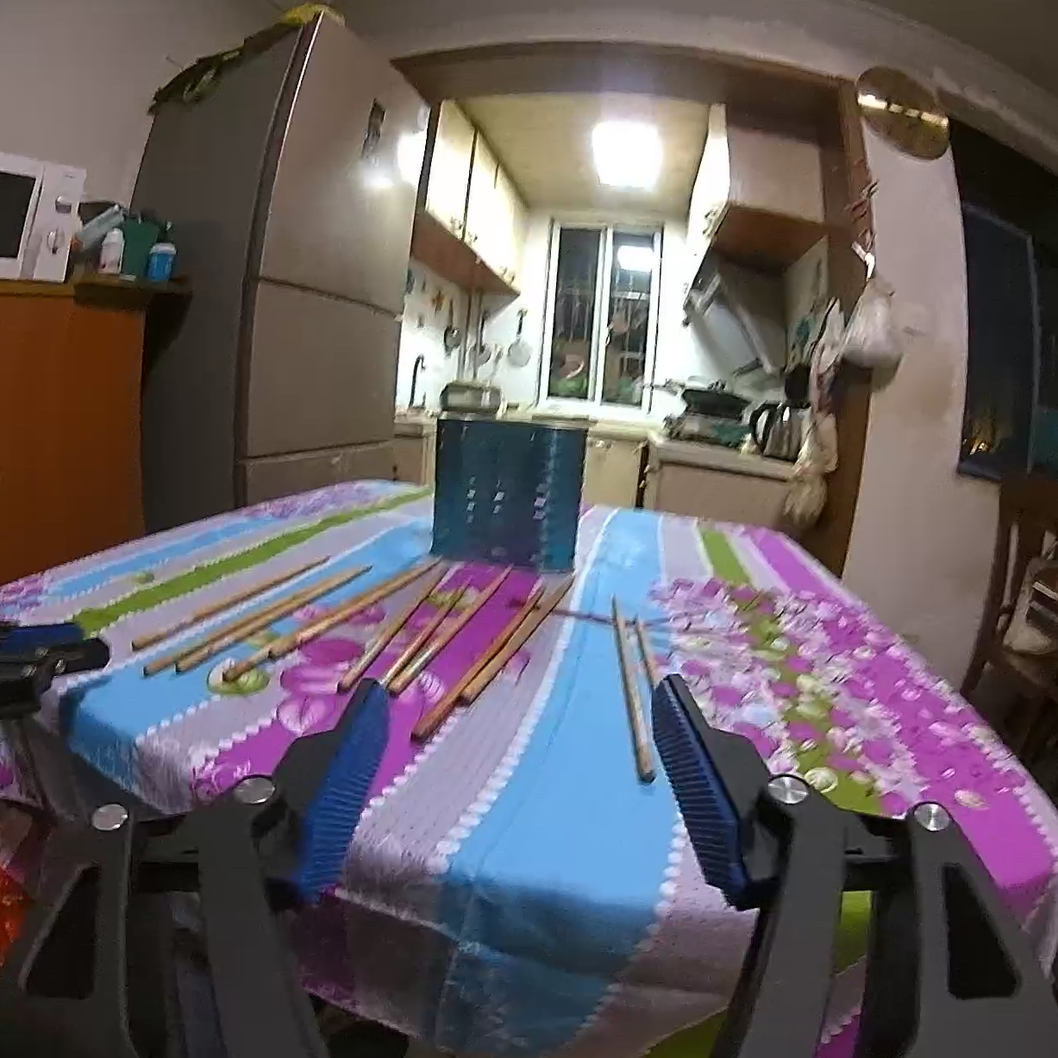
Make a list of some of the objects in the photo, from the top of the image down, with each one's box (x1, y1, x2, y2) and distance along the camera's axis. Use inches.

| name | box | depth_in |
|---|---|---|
| gray refrigerator | [133, 16, 428, 530] | 31.6 |
| white bottle | [98, 227, 124, 275] | 25.6 |
| range hood | [685, 253, 787, 375] | 78.8 |
| white plastic bag | [842, 276, 903, 368] | 43.6 |
| electric kettle | [748, 401, 811, 461] | 65.1 |
| wooden chopstick | [222, 561, 435, 683] | 11.6 |
| wooden chopstick | [143, 567, 367, 676] | 11.8 |
| wooden chopstick | [611, 598, 654, 784] | 9.6 |

